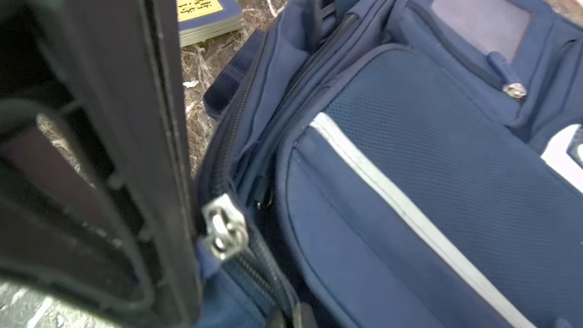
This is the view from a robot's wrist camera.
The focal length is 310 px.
To line the gripper up with the blue book seen at (208, 7), it should move 71 millimetres left and 48 millimetres up.
The bag seen at (464, 175) lies to the gripper's right.
Along the tool axis, the blue book seen at (208, 7) sits beyond the tool tip by 249 millimetres.
The forward distance from the fingertips along the approach axis to the bag seen at (464, 175) is 69 millimetres.
